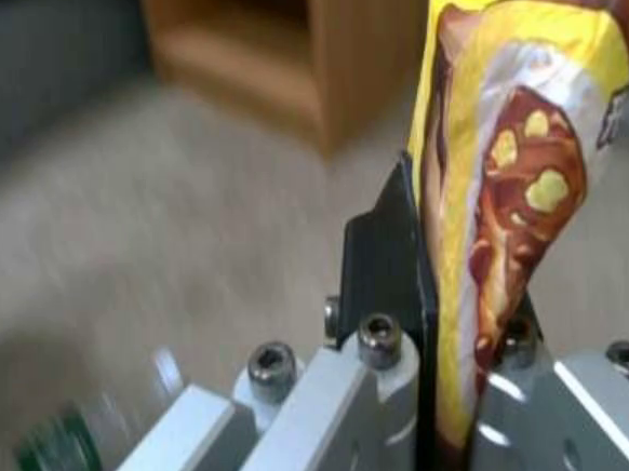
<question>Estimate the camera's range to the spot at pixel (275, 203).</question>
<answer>0.759 m</answer>
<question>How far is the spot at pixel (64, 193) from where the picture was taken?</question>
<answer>0.828 m</answer>
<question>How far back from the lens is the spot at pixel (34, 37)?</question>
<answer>0.879 m</answer>
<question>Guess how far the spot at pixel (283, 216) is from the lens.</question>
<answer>0.739 m</answer>
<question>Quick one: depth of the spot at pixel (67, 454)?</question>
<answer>0.471 m</answer>
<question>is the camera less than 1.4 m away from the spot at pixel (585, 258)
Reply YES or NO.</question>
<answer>YES</answer>
